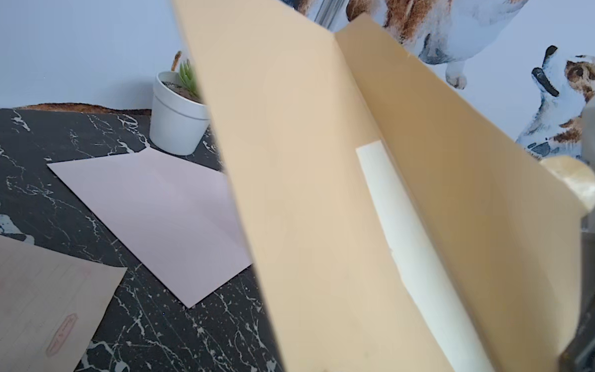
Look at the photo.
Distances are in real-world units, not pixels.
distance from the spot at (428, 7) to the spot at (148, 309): 68 cm
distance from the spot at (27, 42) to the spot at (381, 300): 50 cm
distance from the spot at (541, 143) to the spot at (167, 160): 62 cm
